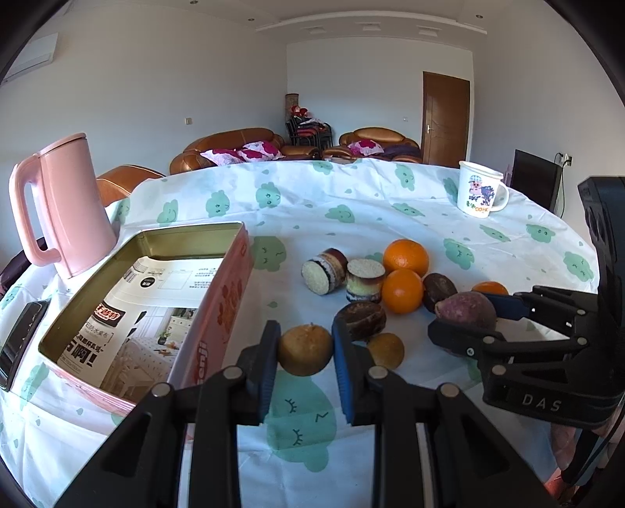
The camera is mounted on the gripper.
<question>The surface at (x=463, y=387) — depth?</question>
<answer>4.9 inches.</answer>
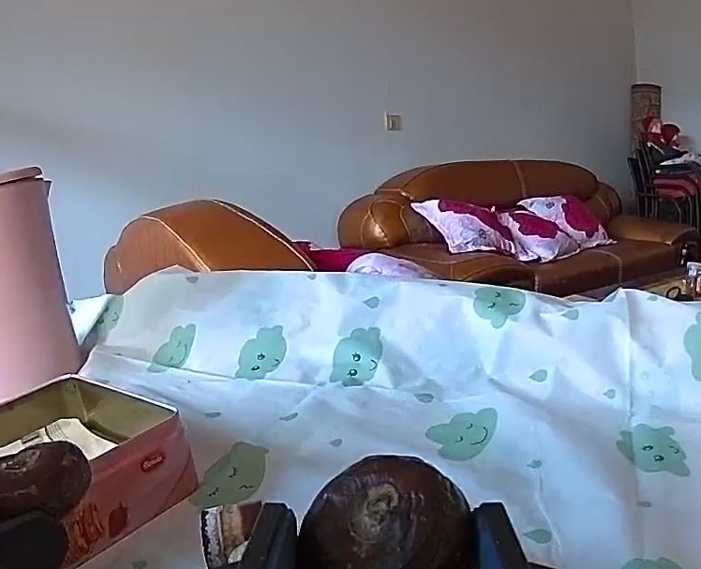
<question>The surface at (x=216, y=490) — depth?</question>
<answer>12.4 inches.</answer>
